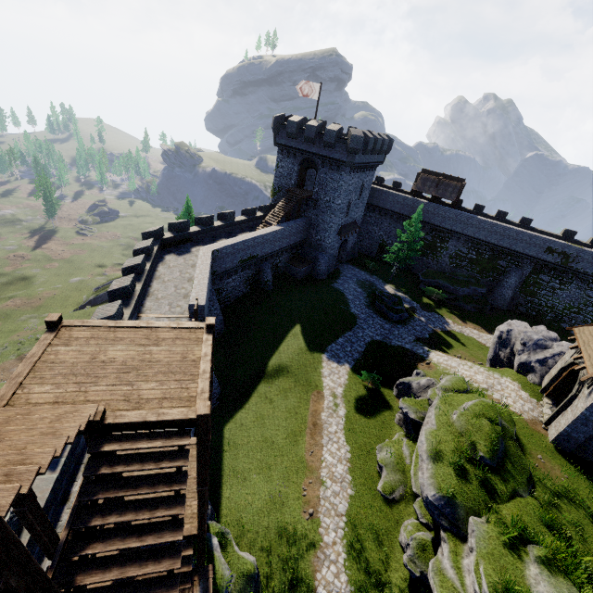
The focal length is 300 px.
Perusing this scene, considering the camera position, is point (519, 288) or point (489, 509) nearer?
point (489, 509)

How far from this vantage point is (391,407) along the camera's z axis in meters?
22.5

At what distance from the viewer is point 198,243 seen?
92.9ft

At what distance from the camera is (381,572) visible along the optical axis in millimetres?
14188

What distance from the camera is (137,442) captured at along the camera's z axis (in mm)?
5785

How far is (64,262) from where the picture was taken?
71062 mm

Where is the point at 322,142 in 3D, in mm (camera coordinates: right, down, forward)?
(2933, -17138, 32938)

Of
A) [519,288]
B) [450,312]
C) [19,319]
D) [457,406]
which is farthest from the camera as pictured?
[19,319]

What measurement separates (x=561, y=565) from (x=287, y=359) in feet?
62.2

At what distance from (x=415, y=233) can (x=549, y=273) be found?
17982 mm

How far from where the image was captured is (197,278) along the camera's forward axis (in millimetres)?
21094

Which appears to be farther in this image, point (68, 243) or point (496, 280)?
point (68, 243)

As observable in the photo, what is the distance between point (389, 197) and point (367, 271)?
1198 centimetres

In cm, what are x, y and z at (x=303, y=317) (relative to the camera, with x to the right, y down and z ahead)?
(73, 218, 3100)

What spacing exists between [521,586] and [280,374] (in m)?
17.6

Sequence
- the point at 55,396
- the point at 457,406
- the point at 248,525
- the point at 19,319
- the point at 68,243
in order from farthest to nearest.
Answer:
1. the point at 68,243
2. the point at 19,319
3. the point at 457,406
4. the point at 248,525
5. the point at 55,396

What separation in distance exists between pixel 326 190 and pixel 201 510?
33369 millimetres

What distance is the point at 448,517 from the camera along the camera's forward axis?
13.2 meters

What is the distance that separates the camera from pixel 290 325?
29734 mm

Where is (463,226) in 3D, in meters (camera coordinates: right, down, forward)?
(22.92, -9.58, 40.62)

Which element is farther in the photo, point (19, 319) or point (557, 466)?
point (19, 319)

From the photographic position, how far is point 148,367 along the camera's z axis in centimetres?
711

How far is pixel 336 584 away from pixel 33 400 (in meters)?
15.2
